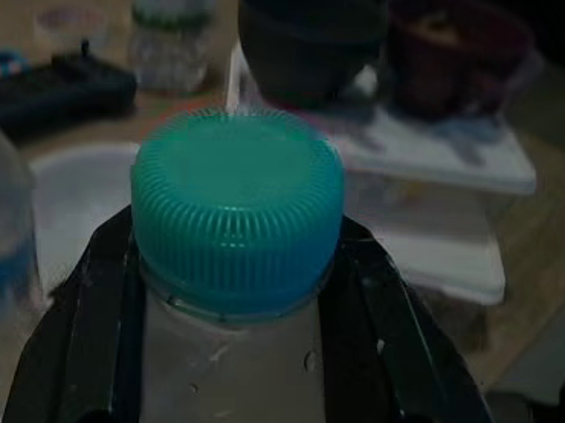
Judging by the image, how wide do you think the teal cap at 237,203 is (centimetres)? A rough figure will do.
About 3 centimetres
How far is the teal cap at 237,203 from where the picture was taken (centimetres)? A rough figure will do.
About 7 centimetres
